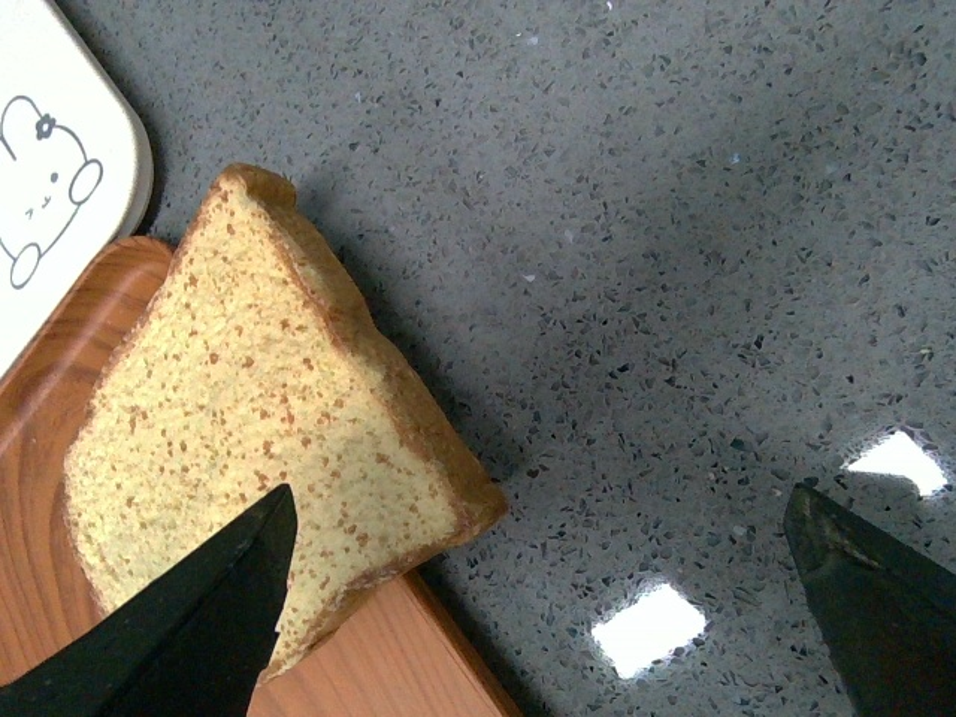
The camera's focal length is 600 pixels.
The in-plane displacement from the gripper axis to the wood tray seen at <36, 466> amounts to 7.2 inches to the left and 3.2 inches down.
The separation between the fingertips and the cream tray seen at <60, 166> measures 9.7 inches.
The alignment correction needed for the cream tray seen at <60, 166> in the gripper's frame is 7.0 inches to the left and 0.8 inches up.
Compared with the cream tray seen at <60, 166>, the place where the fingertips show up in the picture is lower.
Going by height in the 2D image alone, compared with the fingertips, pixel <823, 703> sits lower.
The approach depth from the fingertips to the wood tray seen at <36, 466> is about 4.1 inches.
